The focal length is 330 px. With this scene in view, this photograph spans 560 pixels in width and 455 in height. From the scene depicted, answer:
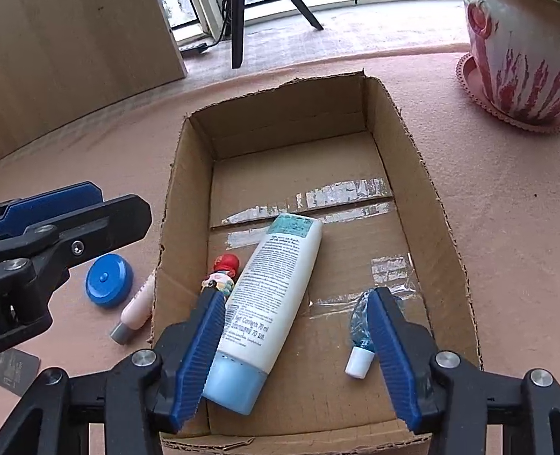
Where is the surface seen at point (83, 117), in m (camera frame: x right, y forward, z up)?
(-0.333, 0.463, 0.178)

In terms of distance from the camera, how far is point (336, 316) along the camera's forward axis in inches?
8.48

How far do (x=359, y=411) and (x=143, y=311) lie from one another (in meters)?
0.173

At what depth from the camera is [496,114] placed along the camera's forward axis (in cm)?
26.3

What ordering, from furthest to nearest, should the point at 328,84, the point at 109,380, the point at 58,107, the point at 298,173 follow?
1. the point at 58,107
2. the point at 298,173
3. the point at 328,84
4. the point at 109,380

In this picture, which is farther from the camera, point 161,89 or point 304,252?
point 161,89

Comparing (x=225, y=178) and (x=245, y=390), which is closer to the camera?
(x=245, y=390)

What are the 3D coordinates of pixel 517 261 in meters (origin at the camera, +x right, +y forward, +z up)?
(0.179, 0.203, -0.029)

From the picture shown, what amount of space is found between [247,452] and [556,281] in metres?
0.241

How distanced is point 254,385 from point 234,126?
21.5cm

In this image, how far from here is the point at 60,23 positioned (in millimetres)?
341

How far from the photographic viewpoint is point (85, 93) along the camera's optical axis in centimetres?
43.4

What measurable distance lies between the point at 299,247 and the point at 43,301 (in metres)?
0.170

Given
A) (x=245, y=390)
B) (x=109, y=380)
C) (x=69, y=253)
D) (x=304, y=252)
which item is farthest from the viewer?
(x=304, y=252)

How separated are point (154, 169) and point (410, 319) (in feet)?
0.955

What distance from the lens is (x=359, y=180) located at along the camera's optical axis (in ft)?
0.868

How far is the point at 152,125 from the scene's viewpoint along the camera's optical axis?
384mm

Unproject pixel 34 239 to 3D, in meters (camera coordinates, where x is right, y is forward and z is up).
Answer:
(-0.075, 0.081, -0.005)

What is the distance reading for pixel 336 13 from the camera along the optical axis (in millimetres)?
456

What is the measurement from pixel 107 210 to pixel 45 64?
47.8 centimetres

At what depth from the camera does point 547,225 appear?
0.208 m

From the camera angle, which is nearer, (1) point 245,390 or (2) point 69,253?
(2) point 69,253

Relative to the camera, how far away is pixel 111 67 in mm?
409
